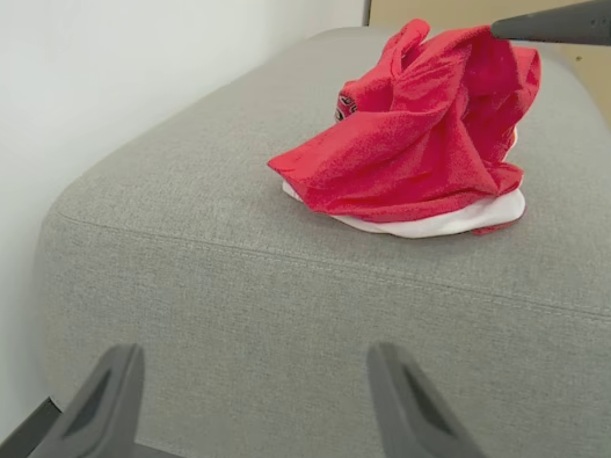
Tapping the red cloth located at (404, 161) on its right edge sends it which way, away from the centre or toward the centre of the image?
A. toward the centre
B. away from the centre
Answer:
A
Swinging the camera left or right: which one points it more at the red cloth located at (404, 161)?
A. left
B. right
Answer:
B
